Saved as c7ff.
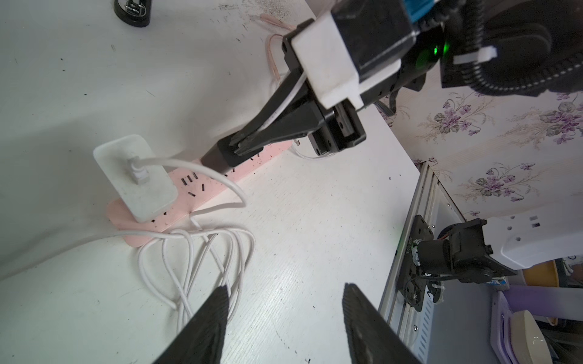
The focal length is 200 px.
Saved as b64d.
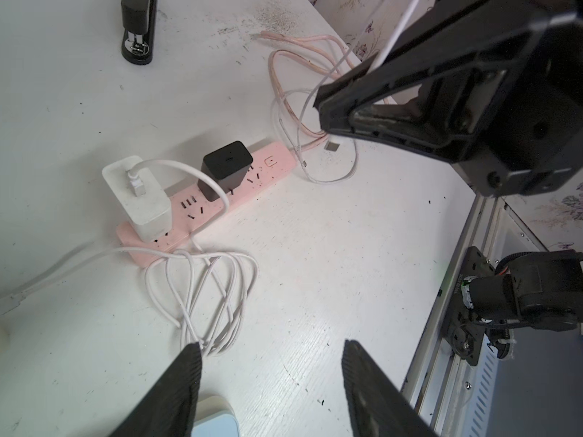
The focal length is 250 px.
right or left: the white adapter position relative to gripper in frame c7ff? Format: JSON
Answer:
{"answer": "left"}
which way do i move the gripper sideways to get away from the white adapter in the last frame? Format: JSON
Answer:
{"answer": "right"}
